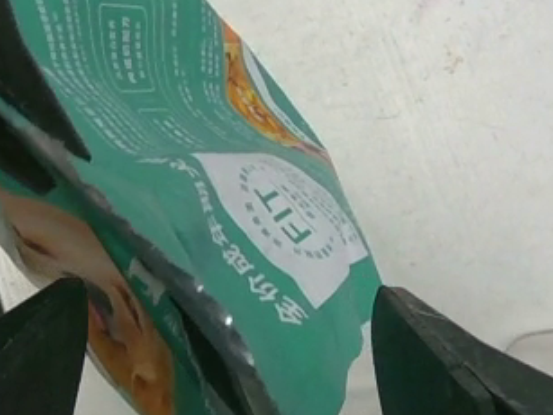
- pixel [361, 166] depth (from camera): 0.49 m
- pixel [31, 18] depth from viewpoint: 0.19 m
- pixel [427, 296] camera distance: 0.49 m
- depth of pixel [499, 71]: 0.51 m
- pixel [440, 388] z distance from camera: 0.10 m
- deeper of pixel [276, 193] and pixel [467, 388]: pixel [276, 193]
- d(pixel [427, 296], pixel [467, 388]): 0.41 m
